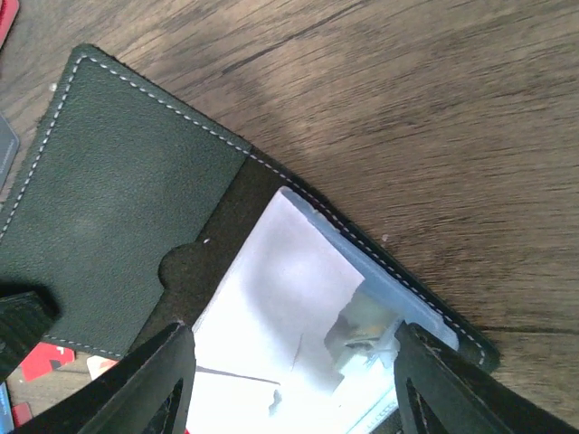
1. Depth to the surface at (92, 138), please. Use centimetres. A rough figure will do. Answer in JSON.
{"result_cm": 11}
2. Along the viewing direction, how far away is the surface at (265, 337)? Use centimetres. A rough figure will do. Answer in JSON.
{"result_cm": 13}
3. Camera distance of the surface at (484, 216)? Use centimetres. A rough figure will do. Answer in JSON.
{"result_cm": 10}
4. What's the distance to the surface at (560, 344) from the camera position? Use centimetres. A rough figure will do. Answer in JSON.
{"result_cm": 9}
